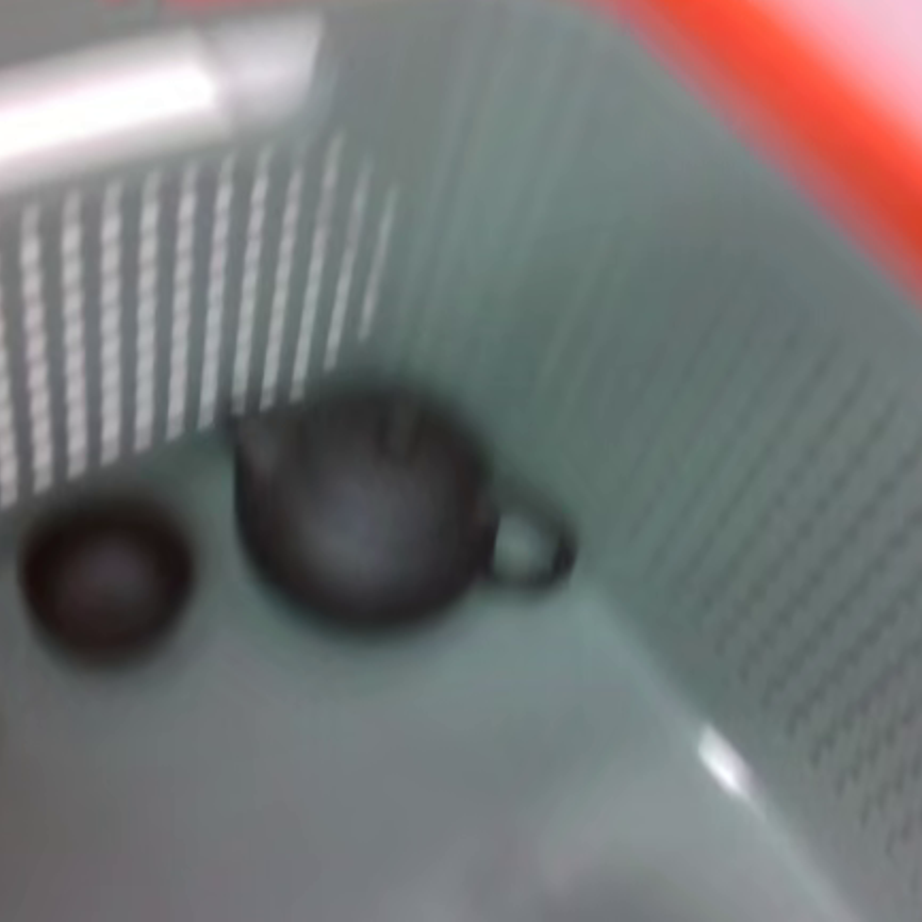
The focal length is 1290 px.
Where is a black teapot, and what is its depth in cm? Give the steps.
Location: (373, 512)
Endpoints: (243, 542), (489, 477)
Span in pixels = √((489 − 243)² + (542 − 477)²) = 254 px
Physical span ≈ 7.5 cm
Distance from the camera = focal length × physical span ÷ span in pixels = 1290 × 7.5 ÷ 254 = 38.1 cm
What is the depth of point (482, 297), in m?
0.40
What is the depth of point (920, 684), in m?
0.33
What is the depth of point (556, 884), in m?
0.36
